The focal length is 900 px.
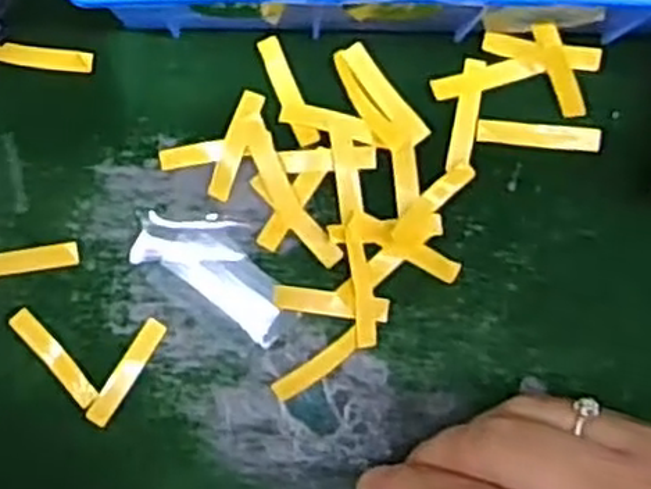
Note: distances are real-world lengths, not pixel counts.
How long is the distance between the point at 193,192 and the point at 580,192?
0.419 ft

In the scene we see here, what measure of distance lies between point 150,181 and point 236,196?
3.0 cm

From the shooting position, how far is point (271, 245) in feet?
0.99

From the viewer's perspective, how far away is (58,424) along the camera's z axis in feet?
0.97

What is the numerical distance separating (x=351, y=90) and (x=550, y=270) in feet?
0.29

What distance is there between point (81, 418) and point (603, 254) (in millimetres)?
179

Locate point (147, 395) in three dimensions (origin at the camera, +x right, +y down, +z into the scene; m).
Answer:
(-0.060, 0.050, 0.299)

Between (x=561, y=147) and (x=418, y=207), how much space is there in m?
0.05

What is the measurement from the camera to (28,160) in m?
0.30

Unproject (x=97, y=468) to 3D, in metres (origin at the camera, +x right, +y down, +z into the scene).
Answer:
(-0.076, 0.074, 0.295)

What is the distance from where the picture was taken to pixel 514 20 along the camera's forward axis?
0.998 feet

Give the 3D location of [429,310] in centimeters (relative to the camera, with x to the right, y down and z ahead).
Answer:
(3.3, 2.2, 30.7)

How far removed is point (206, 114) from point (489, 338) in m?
0.12

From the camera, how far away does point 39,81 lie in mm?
301

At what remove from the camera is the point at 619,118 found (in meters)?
0.31

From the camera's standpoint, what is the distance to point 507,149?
1.020 feet

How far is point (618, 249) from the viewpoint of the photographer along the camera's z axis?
1.008 ft

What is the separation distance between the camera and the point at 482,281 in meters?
0.31
